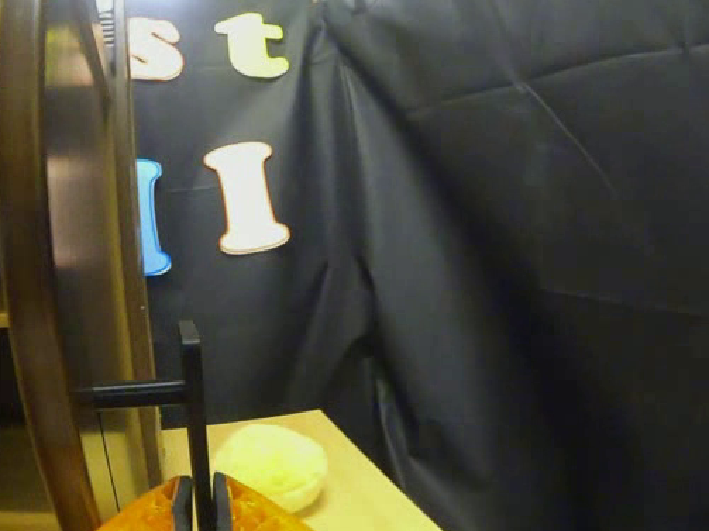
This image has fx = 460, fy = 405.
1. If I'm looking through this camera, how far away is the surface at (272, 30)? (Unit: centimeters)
127.7 centimetres.
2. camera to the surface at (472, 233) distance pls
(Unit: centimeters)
90.1 centimetres.
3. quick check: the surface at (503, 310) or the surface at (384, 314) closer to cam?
The surface at (503, 310).
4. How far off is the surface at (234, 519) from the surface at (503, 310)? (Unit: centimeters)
82.0 centimetres.
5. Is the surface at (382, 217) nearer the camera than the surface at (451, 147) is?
Nope.
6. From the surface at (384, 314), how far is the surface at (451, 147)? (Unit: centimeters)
48.6 centimetres.
